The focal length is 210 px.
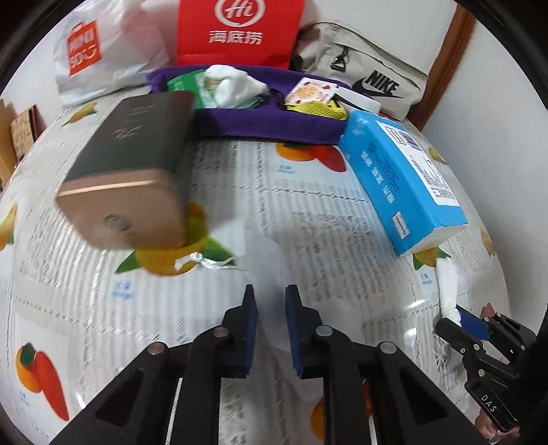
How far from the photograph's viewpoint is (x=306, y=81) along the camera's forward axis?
24.2 centimetres

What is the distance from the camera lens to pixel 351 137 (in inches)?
8.10

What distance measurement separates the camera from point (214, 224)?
5.87 inches

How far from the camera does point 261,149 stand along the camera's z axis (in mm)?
202

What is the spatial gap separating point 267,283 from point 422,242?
132mm

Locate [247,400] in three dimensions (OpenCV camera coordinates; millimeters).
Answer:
(-13, 93, 94)

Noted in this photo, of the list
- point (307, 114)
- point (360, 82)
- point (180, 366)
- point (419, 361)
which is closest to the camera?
point (180, 366)

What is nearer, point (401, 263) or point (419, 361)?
point (419, 361)

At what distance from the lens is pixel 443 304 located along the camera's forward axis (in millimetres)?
147

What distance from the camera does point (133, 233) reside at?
0.109m

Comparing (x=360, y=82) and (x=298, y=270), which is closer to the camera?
(x=298, y=270)

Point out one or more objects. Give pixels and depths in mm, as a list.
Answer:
- thin white pouch (270, 259): 142 mm
- purple tray (260, 123): 187 mm
- fruit-print tablecloth (102, 291): 103 mm
- gold-ended box (130, 170): 82 mm

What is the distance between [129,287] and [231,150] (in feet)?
0.505

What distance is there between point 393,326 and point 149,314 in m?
0.172

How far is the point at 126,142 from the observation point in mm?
92

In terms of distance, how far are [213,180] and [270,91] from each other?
0.568 feet

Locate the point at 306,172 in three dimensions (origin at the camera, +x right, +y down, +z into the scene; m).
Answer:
(0.036, -0.065, 0.198)

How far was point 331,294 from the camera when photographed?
138mm
